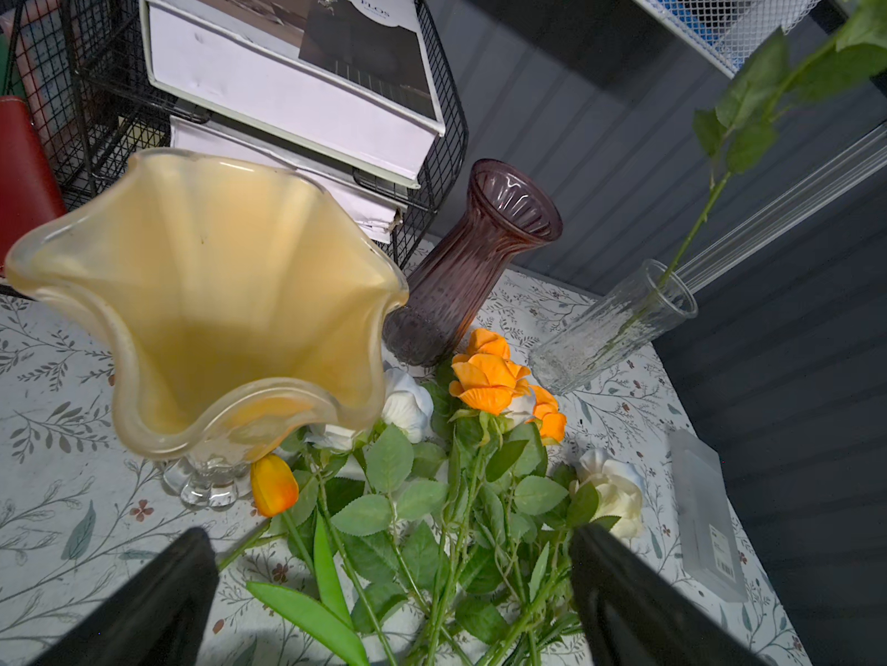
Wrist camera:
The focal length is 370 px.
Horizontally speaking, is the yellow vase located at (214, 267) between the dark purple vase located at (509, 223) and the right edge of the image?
no

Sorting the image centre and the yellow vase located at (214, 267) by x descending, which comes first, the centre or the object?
the centre

